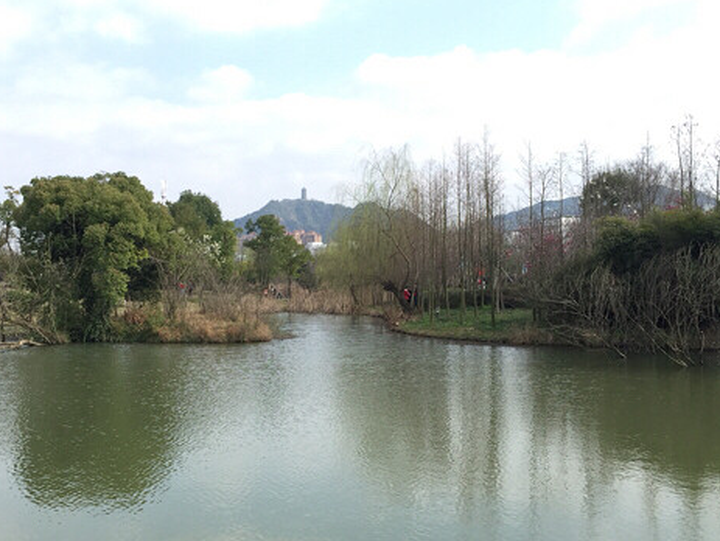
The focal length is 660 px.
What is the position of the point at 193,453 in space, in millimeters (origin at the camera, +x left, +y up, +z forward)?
(2176, -2389, 8441)

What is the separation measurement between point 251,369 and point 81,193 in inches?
383

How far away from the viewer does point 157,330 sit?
21283 mm

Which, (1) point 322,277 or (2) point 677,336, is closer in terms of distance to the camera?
(2) point 677,336

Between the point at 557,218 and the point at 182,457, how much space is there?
76.4 feet

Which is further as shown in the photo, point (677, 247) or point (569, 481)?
point (677, 247)

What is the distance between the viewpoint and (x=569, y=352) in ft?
62.5

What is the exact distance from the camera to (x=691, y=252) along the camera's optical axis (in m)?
17.5

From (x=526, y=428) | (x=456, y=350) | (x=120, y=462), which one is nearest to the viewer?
(x=120, y=462)

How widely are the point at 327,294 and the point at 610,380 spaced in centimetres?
2359

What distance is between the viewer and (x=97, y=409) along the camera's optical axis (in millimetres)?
10928

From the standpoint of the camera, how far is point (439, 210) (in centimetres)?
2793

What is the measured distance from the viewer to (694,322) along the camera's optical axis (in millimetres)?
17341

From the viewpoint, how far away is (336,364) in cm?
1701

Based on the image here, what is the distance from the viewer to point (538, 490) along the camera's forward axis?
715cm

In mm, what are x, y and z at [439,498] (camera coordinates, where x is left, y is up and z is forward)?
(-820, -2374, 6884)

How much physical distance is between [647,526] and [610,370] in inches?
388

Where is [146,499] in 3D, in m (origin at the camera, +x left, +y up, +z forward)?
(2.20, -2.37, 6.63)

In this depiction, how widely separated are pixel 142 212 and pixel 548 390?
14665mm

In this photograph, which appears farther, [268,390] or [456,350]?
[456,350]

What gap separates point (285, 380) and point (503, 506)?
8377 millimetres

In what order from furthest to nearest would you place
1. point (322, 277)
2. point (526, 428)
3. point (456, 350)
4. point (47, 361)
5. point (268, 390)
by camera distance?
point (322, 277)
point (456, 350)
point (47, 361)
point (268, 390)
point (526, 428)

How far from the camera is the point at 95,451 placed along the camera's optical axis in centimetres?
837
